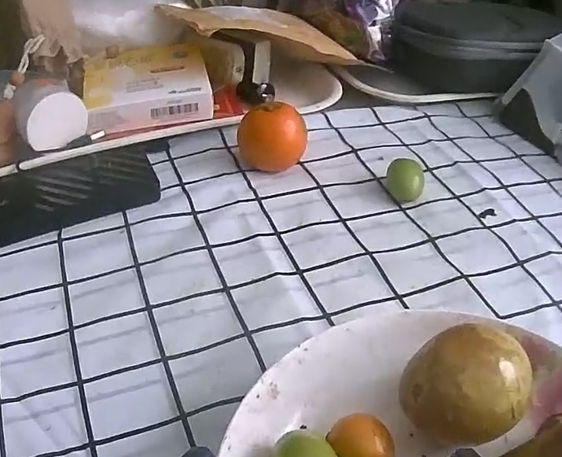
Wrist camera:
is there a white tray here Yes
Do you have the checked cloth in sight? Yes
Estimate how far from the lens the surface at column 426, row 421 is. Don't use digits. Twenty-three centimetres
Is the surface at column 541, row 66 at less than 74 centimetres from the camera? Yes
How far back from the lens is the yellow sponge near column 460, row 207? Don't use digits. Not found
